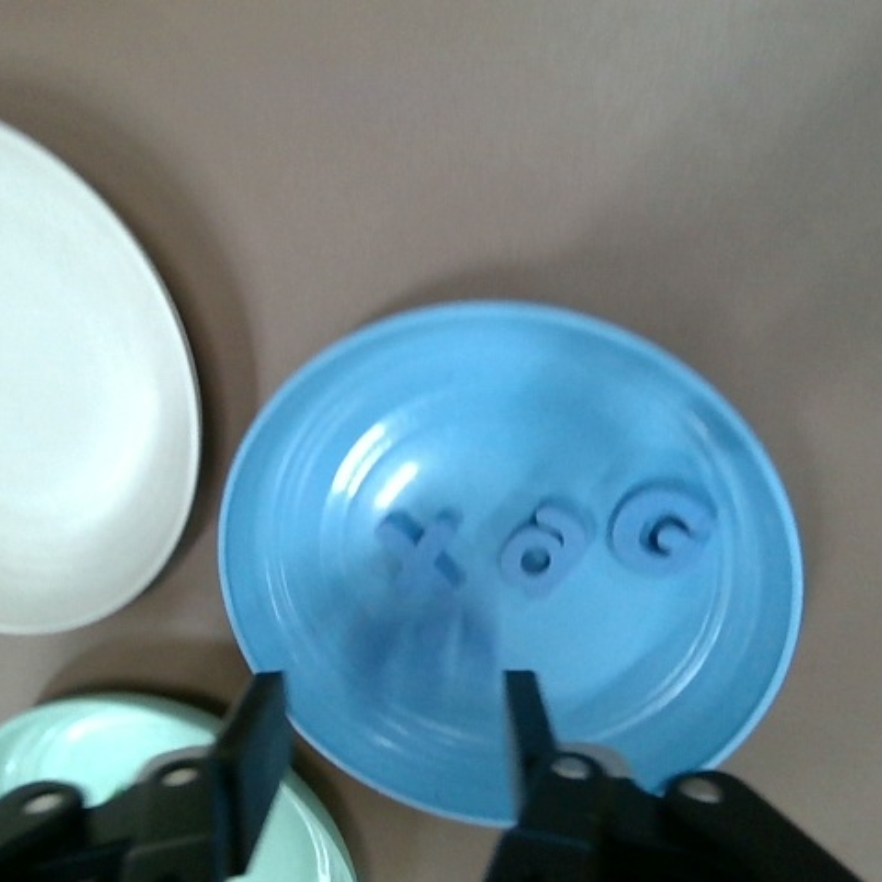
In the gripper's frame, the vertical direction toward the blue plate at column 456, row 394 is up.
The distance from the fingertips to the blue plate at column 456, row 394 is 11.3 centimeters.
